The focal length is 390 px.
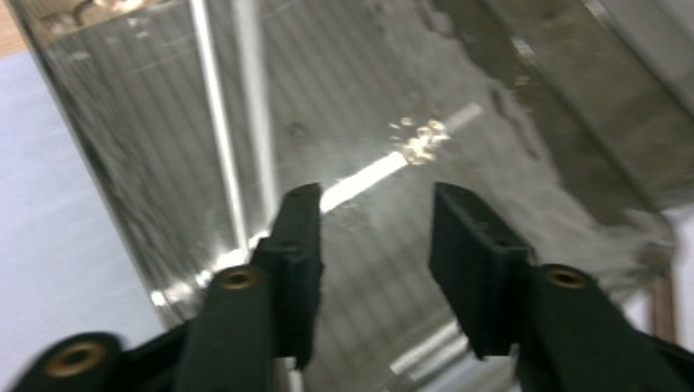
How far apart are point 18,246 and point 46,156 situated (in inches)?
1.78

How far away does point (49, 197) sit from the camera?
186 mm

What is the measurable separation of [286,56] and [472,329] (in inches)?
7.28

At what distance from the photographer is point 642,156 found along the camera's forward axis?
170mm

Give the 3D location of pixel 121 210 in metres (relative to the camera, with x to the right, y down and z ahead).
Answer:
(-0.066, 0.004, 0.115)

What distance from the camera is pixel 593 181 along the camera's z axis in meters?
0.150

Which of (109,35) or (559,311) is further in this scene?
(109,35)

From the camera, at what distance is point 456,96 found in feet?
0.646

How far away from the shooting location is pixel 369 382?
6.96 inches

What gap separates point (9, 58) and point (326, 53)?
0.170 metres

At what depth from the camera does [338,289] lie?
0.612 ft

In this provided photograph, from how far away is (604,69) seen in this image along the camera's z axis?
6.54 inches

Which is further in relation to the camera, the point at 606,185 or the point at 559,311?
the point at 606,185

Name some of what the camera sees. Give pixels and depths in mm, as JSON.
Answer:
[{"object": "white chopsticks", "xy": [225, 134], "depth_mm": 200}]

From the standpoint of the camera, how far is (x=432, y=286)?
0.192m

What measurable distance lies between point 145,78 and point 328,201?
0.118m

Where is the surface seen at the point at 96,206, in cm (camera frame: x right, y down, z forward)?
(-12.1, 0.5, 18.7)

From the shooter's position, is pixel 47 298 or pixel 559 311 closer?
pixel 559 311
